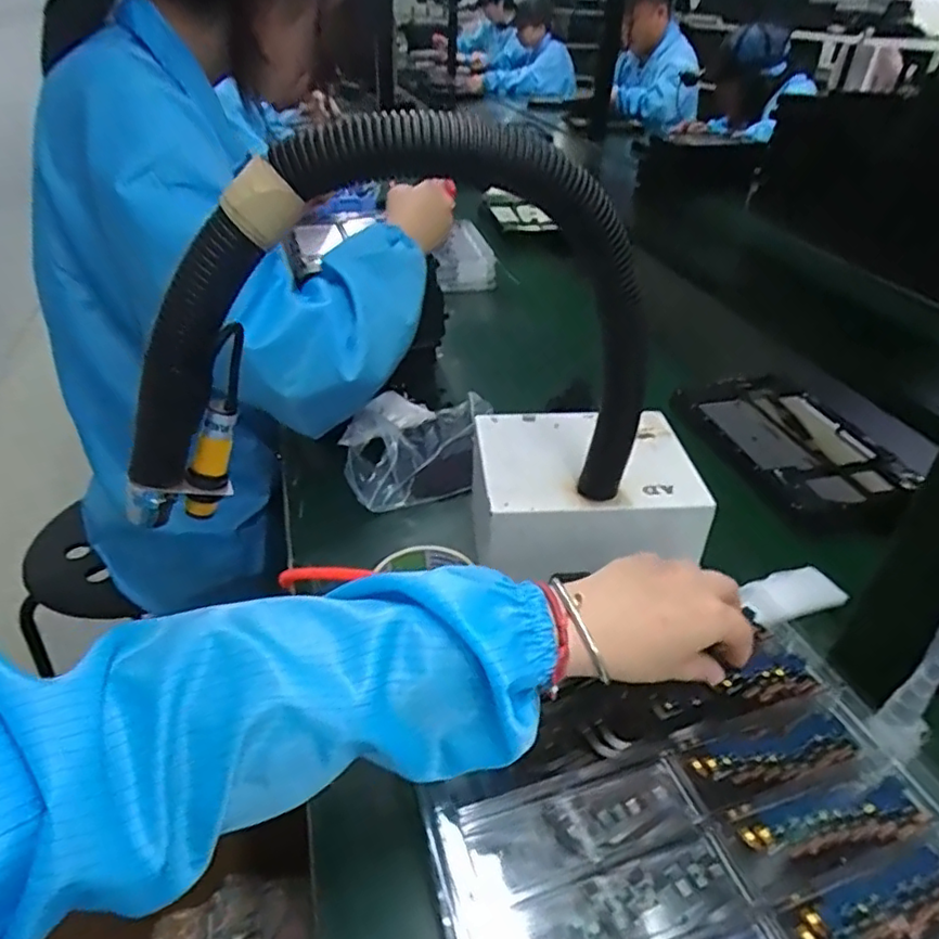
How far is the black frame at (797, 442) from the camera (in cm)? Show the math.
Endpoints: (693, 388), (887, 524)
True size ~ 24.9 cm
Size in pixels = sqrt((887 - 693)**2 + (524 - 388)**2) = 237 px
Focal length ~ 660 px
Distance from the camera = focal length * true size / size in pixels = 660 * 24.9 / 237 = 69.3 cm
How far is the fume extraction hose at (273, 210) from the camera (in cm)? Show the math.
Endpoints: (144, 354), (647, 354)
True size ~ 26.7 cm
Size in pixels = 647 - 144 = 503 px
Distance from the camera = focal length * true size / size in pixels = 660 * 26.7 / 503 = 35.0 cm
